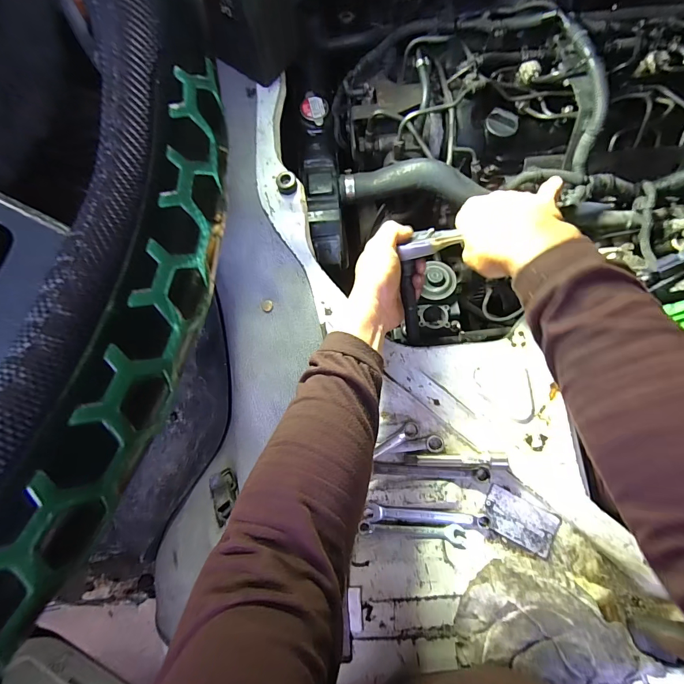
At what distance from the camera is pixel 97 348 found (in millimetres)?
78

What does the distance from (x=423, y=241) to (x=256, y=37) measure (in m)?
0.307

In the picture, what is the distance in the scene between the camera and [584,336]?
10.61 inches

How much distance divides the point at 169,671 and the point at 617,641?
0.423m

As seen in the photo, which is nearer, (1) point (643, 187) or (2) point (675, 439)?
(2) point (675, 439)

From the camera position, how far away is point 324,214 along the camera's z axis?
21.39 inches

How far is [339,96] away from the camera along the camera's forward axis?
0.542 m

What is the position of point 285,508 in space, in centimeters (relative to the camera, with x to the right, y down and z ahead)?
(-4.2, 12.4, 27.0)

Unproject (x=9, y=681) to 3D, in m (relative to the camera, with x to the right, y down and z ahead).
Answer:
(-0.466, 0.477, 0.507)

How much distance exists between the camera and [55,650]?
0.588 meters

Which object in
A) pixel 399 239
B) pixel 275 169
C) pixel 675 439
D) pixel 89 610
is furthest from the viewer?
pixel 89 610

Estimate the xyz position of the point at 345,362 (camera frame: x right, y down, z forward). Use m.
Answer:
(0.004, 0.020, 0.347)

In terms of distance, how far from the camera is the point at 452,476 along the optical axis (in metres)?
0.452

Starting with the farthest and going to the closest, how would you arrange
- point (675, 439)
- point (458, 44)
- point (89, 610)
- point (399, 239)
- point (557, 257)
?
point (89, 610) → point (458, 44) → point (399, 239) → point (557, 257) → point (675, 439)

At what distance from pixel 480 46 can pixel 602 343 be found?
1.692 ft

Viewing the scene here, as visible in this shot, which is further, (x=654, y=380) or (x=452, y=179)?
(x=452, y=179)

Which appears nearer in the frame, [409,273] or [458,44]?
[409,273]

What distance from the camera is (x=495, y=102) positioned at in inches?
22.08

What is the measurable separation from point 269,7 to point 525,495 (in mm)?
643

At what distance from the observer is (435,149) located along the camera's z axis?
0.552m

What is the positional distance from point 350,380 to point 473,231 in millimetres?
195

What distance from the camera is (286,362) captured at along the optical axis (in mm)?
475

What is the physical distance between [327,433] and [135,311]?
243 mm
